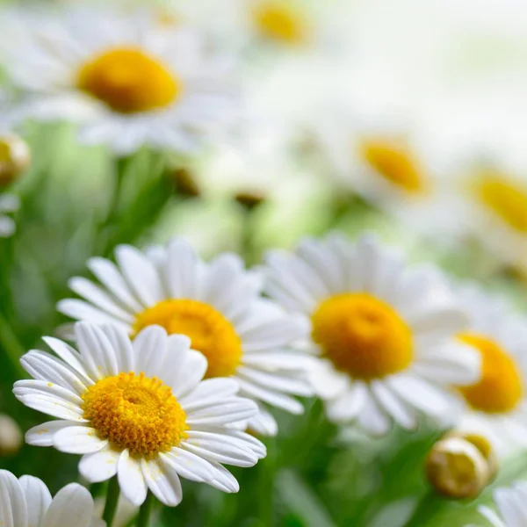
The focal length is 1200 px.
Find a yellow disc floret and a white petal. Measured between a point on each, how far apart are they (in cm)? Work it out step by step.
Yellow disc floret: at (198, 331), depth ~ 16.9 cm
White petal: at (88, 313), depth ~ 16.5 cm
Gap across the image ~ 1.5 cm
Depth gap = 16.9 - 16.5 = 0.4 cm
Distance = sqrt(gap across the image**2 + depth gap**2) = sqrt(1.5**2 + 0.4**2) = 1.6 cm
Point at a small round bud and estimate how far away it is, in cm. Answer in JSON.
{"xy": [457, 468], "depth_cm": 17.1}
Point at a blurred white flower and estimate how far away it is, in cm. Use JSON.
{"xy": [375, 331], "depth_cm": 19.0}
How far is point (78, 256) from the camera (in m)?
0.22
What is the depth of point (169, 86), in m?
0.22
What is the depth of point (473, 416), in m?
0.20
